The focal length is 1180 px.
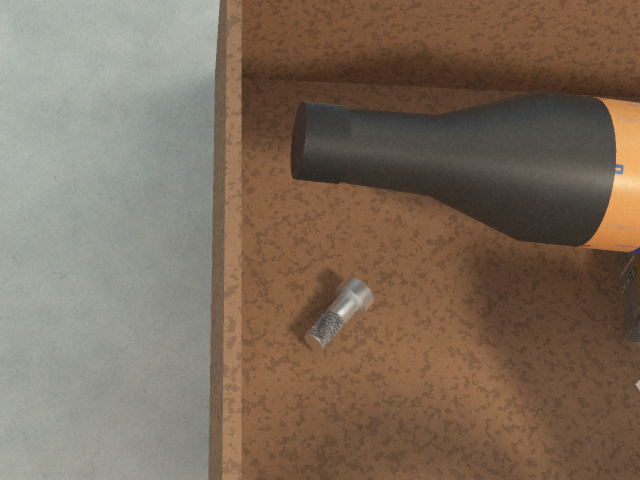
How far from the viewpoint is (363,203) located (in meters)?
0.53

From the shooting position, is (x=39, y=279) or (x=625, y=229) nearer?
(x=625, y=229)

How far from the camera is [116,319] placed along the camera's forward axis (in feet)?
1.61

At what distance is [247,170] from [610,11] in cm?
17.9

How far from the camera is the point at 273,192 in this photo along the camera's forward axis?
1.742 ft

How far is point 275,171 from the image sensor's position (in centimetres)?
53.7

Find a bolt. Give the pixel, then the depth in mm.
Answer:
(340,312), 488 mm

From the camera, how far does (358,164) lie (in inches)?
17.44

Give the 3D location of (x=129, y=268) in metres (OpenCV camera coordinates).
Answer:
(-0.081, 0.012, 0.505)

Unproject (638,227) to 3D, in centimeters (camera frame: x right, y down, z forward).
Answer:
(12.2, -0.5, 45.5)

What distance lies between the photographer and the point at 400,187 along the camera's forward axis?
1.485 ft

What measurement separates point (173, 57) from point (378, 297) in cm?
16.0

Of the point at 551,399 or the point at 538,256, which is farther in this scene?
the point at 538,256

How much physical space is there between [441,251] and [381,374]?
0.224ft

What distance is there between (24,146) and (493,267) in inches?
8.52

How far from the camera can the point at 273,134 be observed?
0.55m

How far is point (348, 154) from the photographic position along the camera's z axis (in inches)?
17.32

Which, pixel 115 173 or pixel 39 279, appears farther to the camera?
pixel 115 173
